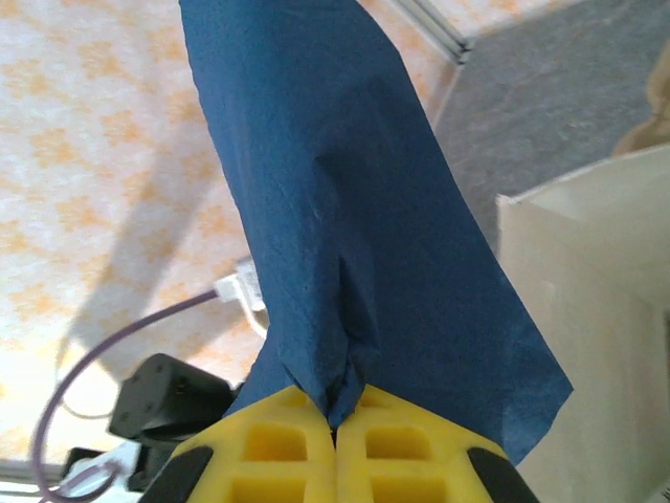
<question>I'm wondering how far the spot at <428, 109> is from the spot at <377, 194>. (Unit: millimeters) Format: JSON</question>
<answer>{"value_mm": 834}</answer>
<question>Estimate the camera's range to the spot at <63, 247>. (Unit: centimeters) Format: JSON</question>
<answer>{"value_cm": 59.6}</answer>
